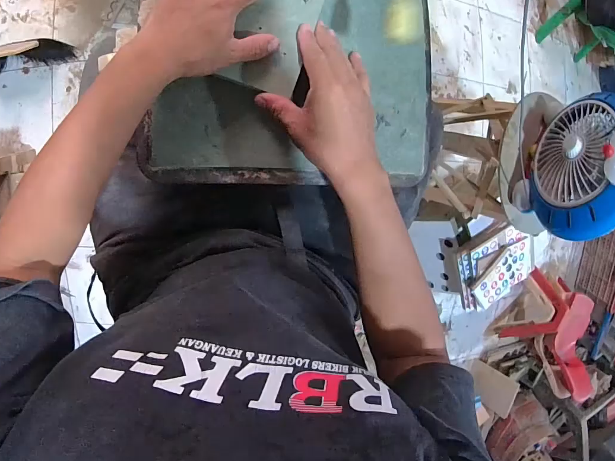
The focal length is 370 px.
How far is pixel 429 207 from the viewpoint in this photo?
3.980 ft

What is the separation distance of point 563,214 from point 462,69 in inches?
37.29

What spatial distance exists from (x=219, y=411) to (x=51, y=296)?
0.172 meters

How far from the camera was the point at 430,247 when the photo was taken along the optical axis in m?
1.129

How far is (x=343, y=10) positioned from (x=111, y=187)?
38.2cm

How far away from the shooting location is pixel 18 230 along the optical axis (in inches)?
9.27

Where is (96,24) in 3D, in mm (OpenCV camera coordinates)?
(-589, -610, 817)

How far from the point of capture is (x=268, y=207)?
47.1cm

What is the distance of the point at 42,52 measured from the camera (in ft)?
2.582

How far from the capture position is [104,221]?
44.4cm

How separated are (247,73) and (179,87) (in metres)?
0.080

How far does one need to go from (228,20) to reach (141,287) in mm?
333

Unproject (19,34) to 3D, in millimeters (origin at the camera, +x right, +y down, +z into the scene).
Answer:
(-846, -607, 740)

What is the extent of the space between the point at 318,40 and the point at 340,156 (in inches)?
5.08

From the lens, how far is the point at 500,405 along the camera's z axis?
1488 millimetres

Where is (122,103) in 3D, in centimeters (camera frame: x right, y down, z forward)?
(-15.4, -10.9, 26.9)

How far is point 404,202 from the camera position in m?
0.543

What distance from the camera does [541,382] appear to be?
1.510 metres
